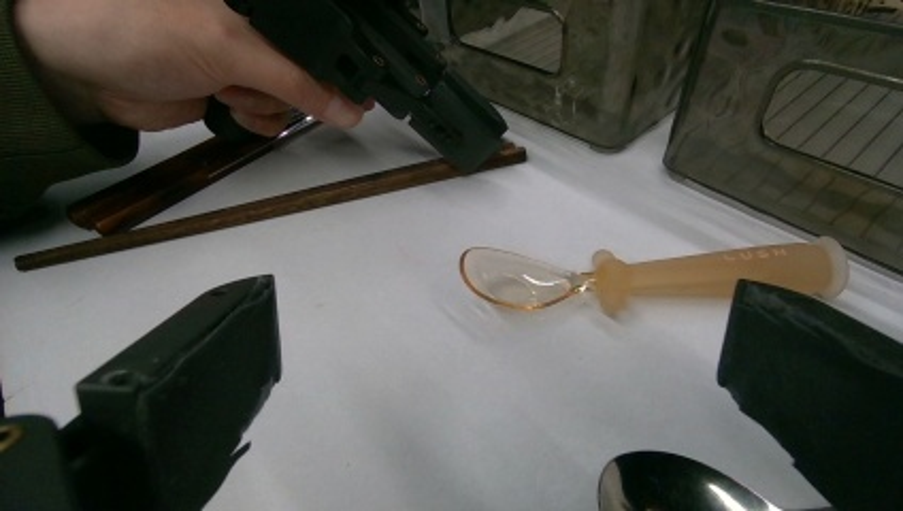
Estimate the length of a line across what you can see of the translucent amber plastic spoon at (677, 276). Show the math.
Real size ≈ 12.9 cm
Opposite edges: (465, 282), (846, 273)
Apparent size = √((846 - 465)² + (282 - 273)²) = 381 px
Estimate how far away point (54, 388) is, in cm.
17.2
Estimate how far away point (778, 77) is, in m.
0.16
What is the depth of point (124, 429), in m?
0.05
